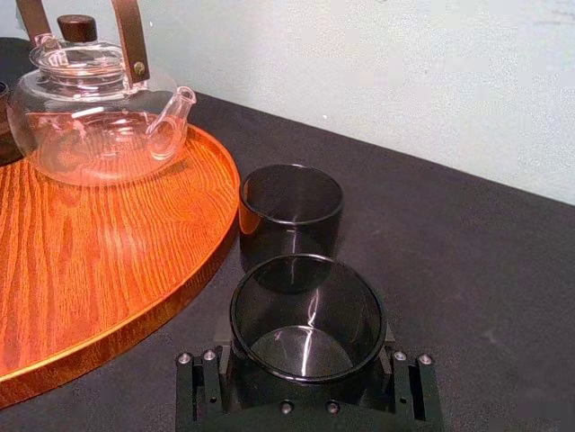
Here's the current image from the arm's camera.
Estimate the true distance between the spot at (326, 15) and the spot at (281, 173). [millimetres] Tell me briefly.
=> Straight line: 230 mm.
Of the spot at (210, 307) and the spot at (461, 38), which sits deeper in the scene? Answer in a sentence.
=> The spot at (461, 38) is more distant.
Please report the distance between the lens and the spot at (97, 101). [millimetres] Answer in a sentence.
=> It's 269 mm away.
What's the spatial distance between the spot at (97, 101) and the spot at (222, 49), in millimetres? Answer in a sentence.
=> My estimate is 246 mm.
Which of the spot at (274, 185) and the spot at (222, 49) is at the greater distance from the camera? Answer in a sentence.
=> That's the spot at (222, 49).
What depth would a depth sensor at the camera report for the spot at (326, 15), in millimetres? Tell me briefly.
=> About 377 mm.
